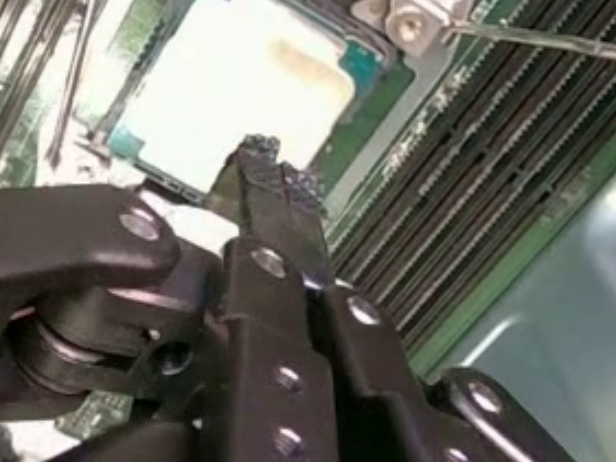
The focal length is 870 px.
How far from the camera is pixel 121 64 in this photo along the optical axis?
20.2 cm

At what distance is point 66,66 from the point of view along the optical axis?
0.662 ft

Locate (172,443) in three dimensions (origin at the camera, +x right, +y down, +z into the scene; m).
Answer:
(-0.013, 0.021, 0.083)

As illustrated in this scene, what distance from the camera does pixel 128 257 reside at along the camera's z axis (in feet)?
0.337

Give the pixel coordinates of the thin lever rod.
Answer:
(566, 47)

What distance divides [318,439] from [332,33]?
0.429 feet

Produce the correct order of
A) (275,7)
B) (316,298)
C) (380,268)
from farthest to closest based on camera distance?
(380,268)
(275,7)
(316,298)

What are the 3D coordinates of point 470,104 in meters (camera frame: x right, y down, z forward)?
(0.038, -0.030, 0.215)

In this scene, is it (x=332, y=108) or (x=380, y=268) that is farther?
(x=380, y=268)

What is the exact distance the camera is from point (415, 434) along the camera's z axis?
9.8 centimetres

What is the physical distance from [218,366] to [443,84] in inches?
5.41

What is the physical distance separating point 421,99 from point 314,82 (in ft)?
0.092

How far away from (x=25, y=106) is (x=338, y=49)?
76mm

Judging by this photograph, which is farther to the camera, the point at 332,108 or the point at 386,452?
the point at 332,108

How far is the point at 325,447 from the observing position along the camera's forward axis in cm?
8.5

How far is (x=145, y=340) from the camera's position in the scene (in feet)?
0.358

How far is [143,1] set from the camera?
19.7cm

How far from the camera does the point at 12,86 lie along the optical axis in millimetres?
202
